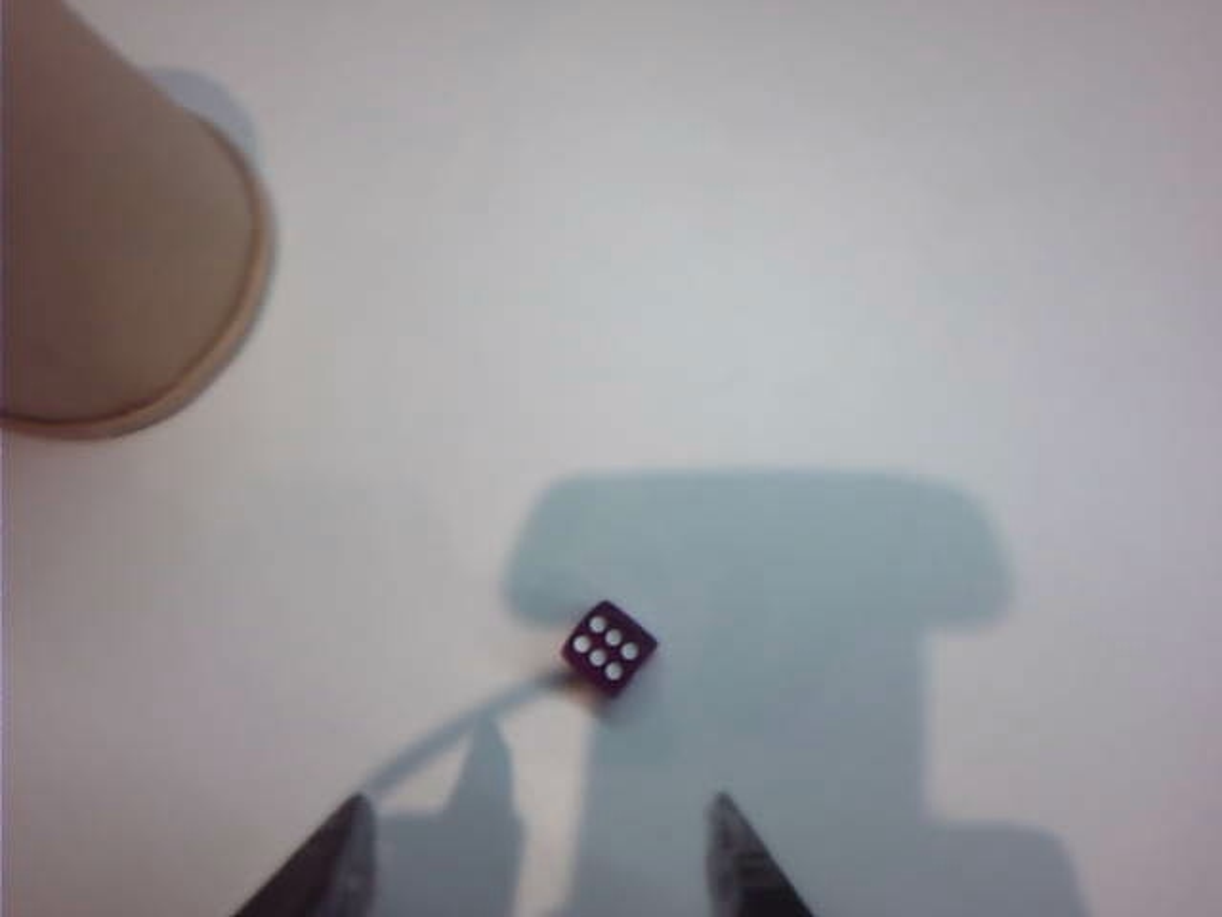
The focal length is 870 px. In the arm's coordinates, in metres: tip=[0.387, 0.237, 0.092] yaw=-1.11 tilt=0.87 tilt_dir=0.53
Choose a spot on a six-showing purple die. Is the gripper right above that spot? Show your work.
Six-showing purple die: at (608, 648)
Going straight down, the gripper lands at: (595, 776)
Offset right in the image: about 0.002 m
Offset up in the image: about 0.020 m
Image right, in the arm's axes = (cos(yaw), sin(yaw)) = (cos(-1.11), sin(-1.11)) = (0.445, -0.896)
Image up, in the arm's axes = (-sin(yaw), cos(yaw)) = (0.896, 0.445)
Move = offset right * image right + offset up * image up = 0.002 * (0.445, -0.896) + 0.020 * (0.896, 0.445) = (0.019, 0.007) m
Target = tip + move = (0.387, 0.237) + (0.019, 0.007) = (0.406, 0.244) m
Distance to move = sqrt(0.019^2 + 0.007^2) = 0.02025 m
Lined up (within 0.02 m)? 0.02025 >= 0.02, so no
